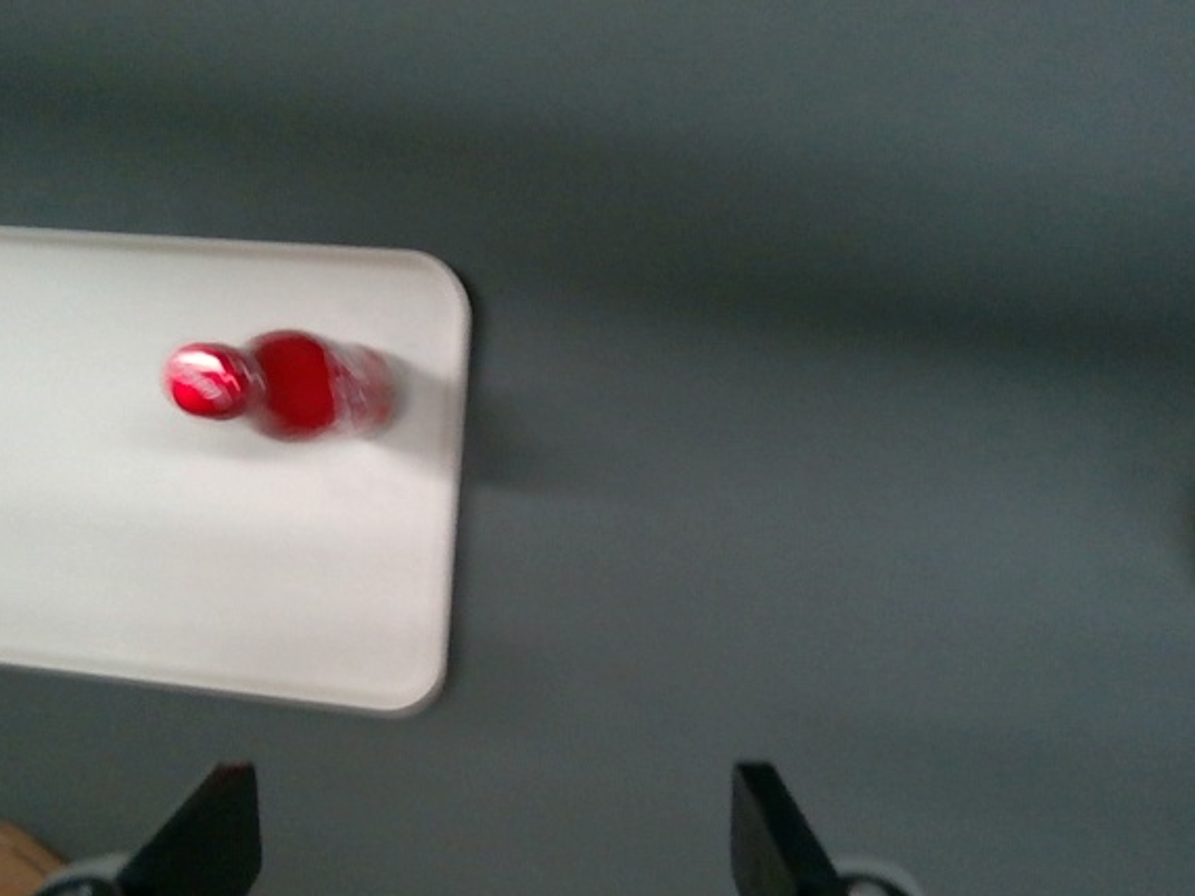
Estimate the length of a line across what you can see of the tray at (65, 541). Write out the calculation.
Actual size ≈ 26.9 cm
Edges: (140, 681), (168, 239)
Size in the image = √((168 − 140)² + (681 − 239)²) = 443 px
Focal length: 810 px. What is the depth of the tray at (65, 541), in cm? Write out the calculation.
Depth = focal length × actual size / size in the image = 810 × 26.9 / 443 = 49.2 cm
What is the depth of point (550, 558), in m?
0.467
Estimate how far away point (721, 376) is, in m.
0.449
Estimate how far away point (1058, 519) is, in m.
0.439
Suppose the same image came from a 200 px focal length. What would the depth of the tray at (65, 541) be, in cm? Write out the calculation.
Depth = focal length × actual size / size in the image = 200 × 26.9 / 443 = 12.1 cm
